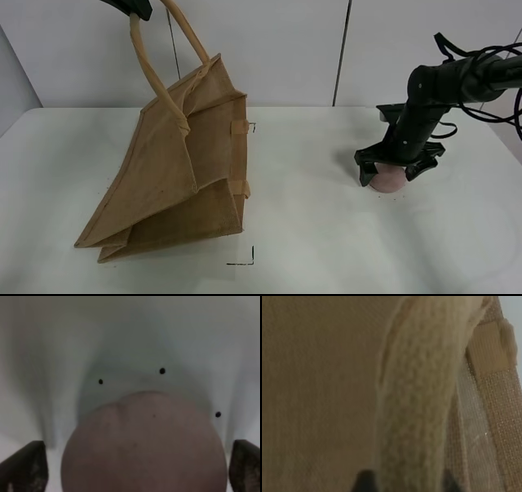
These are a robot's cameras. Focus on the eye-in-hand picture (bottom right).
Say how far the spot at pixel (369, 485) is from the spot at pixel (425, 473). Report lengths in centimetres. 2.0 centimetres
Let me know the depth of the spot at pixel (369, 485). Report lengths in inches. 4.1 inches
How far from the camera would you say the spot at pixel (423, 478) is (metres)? 0.089 metres
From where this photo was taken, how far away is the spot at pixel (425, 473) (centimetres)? 8.9 centimetres
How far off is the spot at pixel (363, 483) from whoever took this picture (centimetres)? 10.6 centimetres
